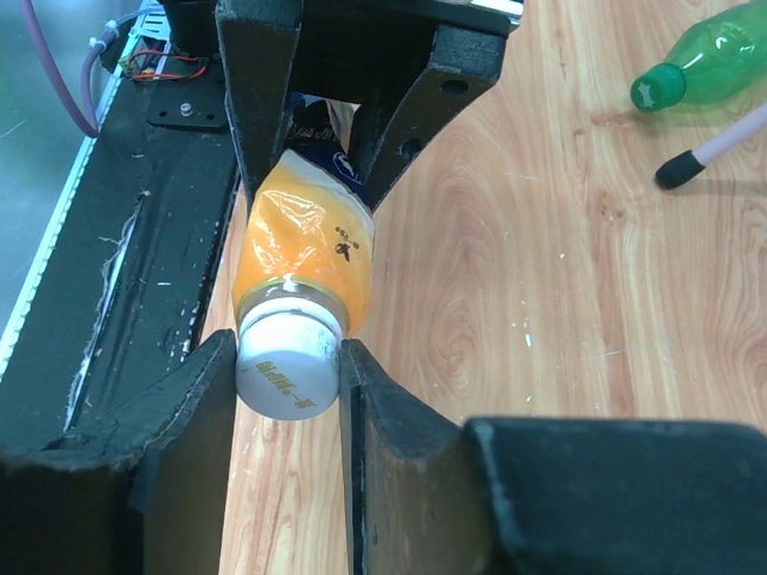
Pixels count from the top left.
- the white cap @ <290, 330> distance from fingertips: 0.013 m
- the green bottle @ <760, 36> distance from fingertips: 0.437 m
